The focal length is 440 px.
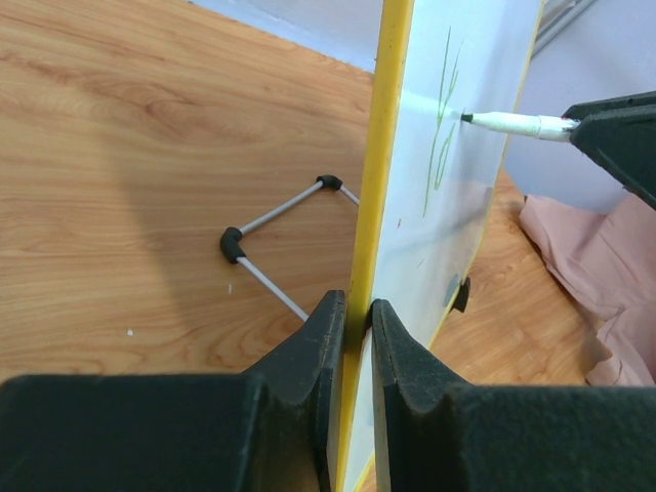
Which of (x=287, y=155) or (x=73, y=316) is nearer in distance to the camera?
(x=73, y=316)

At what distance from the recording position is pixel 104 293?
0.218 m

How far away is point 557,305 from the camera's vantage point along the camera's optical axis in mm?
587

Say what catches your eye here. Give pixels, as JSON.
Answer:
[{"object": "wire stand leg", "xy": [271, 287]}]

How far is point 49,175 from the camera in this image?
236mm

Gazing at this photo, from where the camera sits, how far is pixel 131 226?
248 mm

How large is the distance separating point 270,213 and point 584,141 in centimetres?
20.8

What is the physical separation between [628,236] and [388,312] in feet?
2.273

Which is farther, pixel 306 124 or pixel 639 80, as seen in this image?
pixel 639 80

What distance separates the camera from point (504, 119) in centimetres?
18.6

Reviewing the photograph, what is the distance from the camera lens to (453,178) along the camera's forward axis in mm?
199

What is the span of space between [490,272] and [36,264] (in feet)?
1.457

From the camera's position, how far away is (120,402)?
0.034 metres

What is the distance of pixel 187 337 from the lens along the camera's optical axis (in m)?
0.231

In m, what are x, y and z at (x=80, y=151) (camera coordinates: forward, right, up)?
(0.255, -0.137, 0.053)

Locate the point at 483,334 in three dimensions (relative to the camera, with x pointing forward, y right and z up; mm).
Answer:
(417, 151, -86)

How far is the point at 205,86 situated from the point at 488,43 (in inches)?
9.80

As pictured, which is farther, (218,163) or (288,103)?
(288,103)
